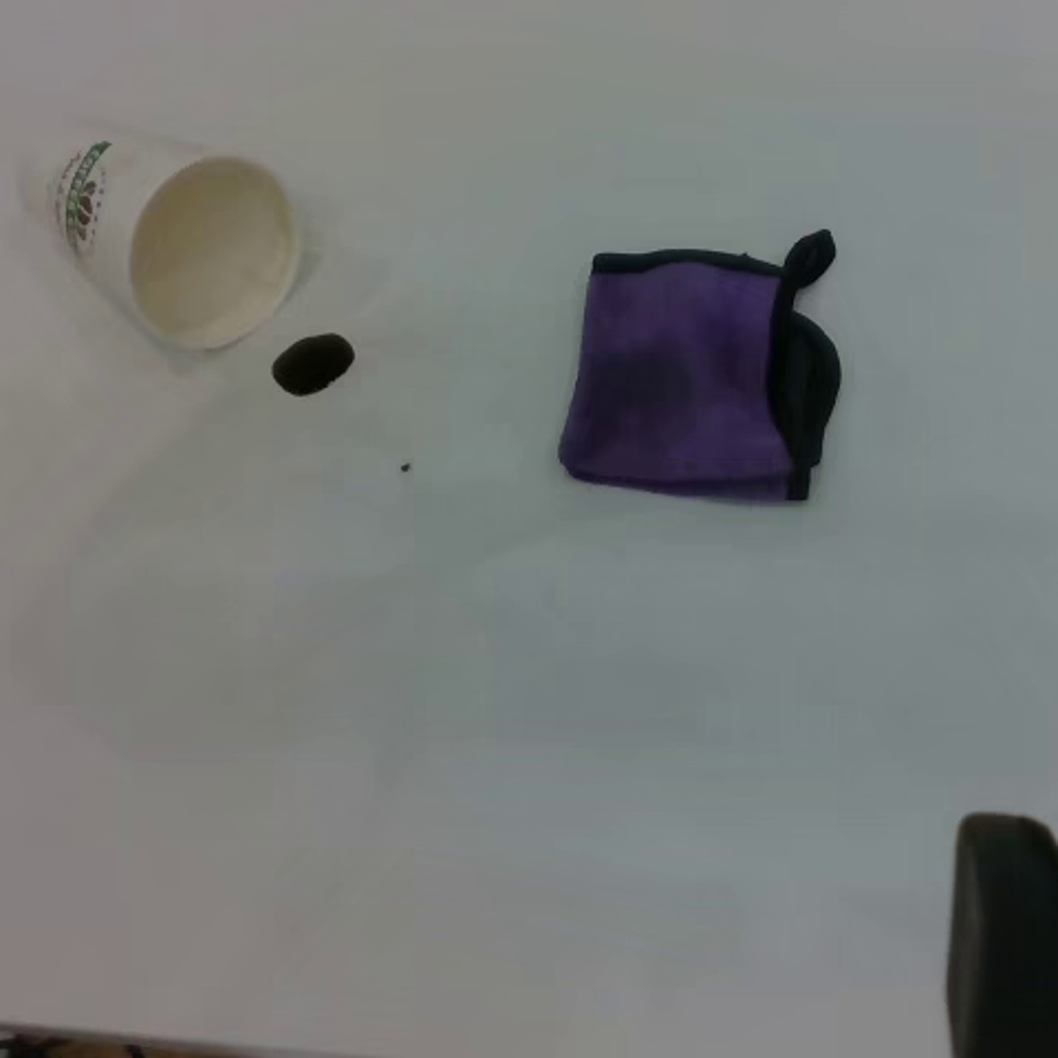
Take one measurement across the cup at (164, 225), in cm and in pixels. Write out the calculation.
Physical span ≈ 8.1 cm
Endpoints: (103, 287), (234, 156)
Span in the image = √((234 - 103)² + (287 - 156)²) = 185 px
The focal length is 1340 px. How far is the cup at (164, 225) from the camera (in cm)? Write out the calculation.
Depth = focal length × physical span / span in the image = 1340 × 8.1 / 185 = 58.7 cm
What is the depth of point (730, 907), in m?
0.468
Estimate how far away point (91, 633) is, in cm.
54.4
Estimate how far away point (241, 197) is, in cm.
62.5
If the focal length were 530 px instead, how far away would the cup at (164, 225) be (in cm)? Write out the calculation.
Depth = focal length × physical span / span in the image = 530 × 8.1 / 185 = 23.2 cm
